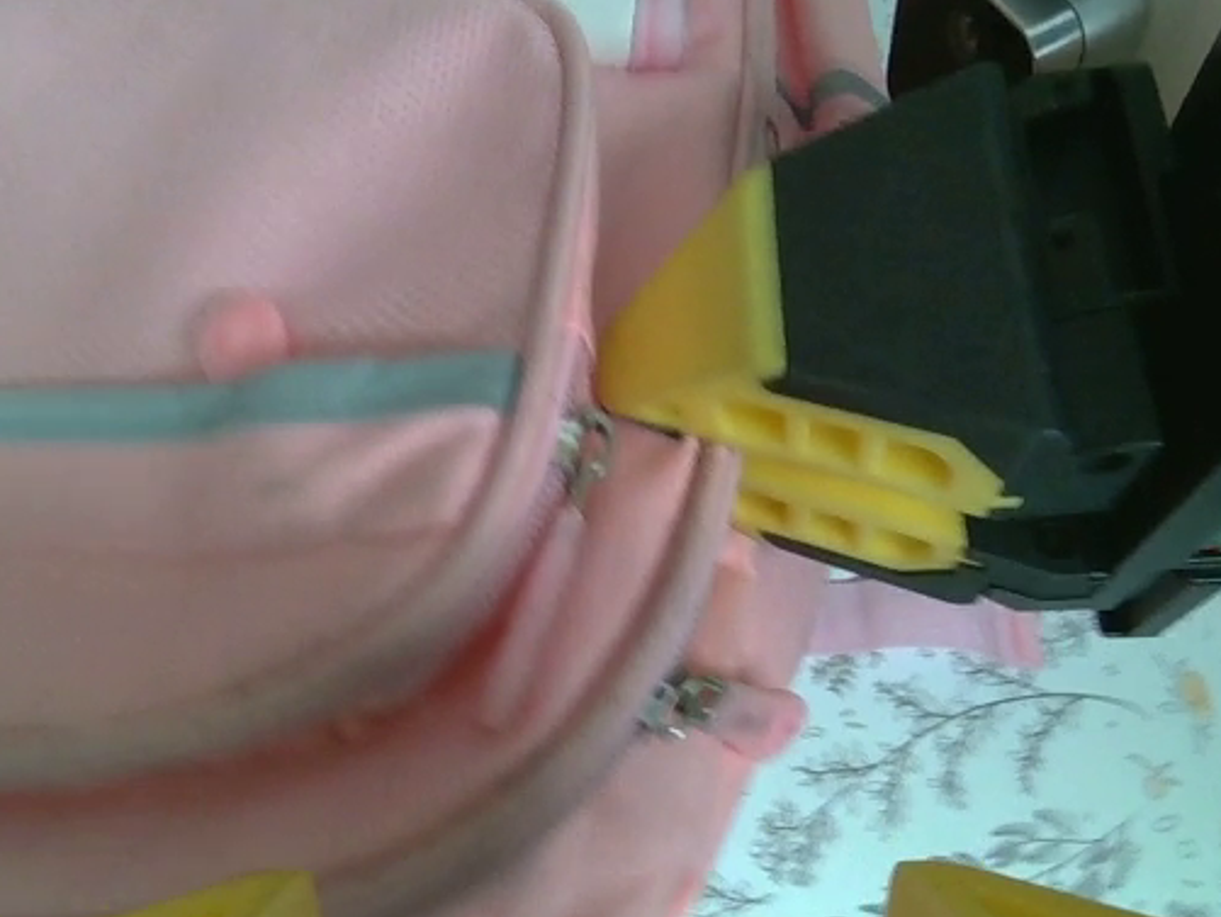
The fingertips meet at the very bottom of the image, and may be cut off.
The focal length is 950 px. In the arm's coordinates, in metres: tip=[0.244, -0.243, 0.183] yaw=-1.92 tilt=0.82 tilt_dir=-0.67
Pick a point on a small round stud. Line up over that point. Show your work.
Small round stud: pixel (244, 334)
Going straight down, the gripper lands at: (503, 897)
Gap right in the picture ~ -0.043 m
Gap up in the picture ~ 0.086 m
Picture right, in the arm's axes = (cos(yaw), sin(yaw)) = (cos(-1.92), sin(-1.92)) = (-0.342, -0.940)
Picture up, in the arm's axes = (-sin(yaw), cos(yaw)) = (0.940, -0.342)
Move = gap right * picture right + gap up * picture up = -0.043 * (-0.342, -0.940) + 0.086 * (0.940, -0.342) = (0.096, 0.011) m
New position = tip + move = (0.244, -0.243) + (0.096, 0.011) = (0.340, -0.232) m
Distance to move = sqrt(0.096**2 + 0.011**2) = 0.097 m
Already lined up (within 0.02 m)? 0.097 >= 0.02, so no
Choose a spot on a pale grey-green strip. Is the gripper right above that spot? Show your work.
Pale grey-green strip: pixel (164, 409)
Going straight down, the gripper lands at: (503, 897)
Gap right in the picture ~ -0.053 m
Gap up in the picture ~ 0.073 m
Picture right, in the arm's axes = (cos(yaw), sin(yaw)) = (cos(-1.92), sin(-1.92)) = (-0.342, -0.940)
Picture up, in the arm's axes = (-sin(yaw), cos(yaw)) = (0.940, -0.342)
Move = gap right * picture right + gap up * picture up = -0.053 * (-0.342, -0.940) + 0.073 * (0.940, -0.342) = (0.087, 0.025) m
New position = tip + move = (0.244, -0.243) + (0.087, 0.025) = (0.331, -0.218) m
Distance to move = sqrt(0.087**2 + 0.025**2) = 0.091 m
Lined up (within 0.02 m)? 0.091 >= 0.02, so no
